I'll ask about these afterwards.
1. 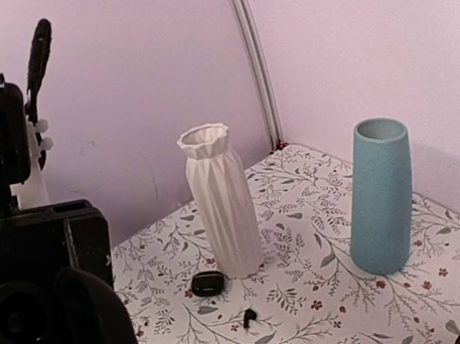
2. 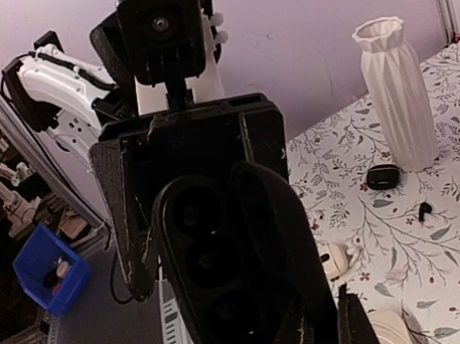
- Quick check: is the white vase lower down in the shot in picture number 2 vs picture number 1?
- No
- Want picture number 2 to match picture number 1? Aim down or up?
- Up
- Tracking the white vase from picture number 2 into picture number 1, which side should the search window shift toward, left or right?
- Left
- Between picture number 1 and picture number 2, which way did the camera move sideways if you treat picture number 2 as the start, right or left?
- Right
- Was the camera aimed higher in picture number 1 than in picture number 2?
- Yes
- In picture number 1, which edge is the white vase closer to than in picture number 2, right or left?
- Left
